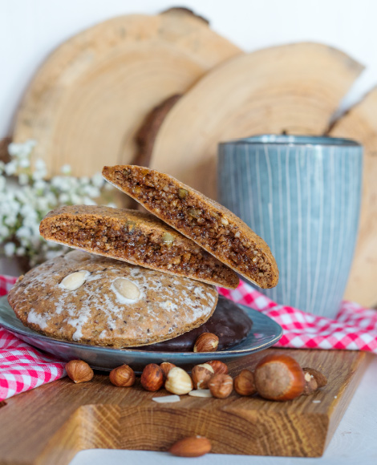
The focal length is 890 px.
Before the grasp: does the hazelnut at pixel (279, 378) fit within a 2 in grip aperture?
Yes
Can the hand, opened 1 in, get around the ceramic mug at pixel (297, 210)?
No
How far into the scene is the ceramic mug at pixel (297, 210), counting from the camera in inches? Number only.
20.9
What's the biggest dimension of the ceramic mug at pixel (297, 210) in inches? Number only.
4.5
distance from the hazelnut at pixel (279, 378) to the ceramic mug at pixel (297, 210) in inches? Number only.
6.5
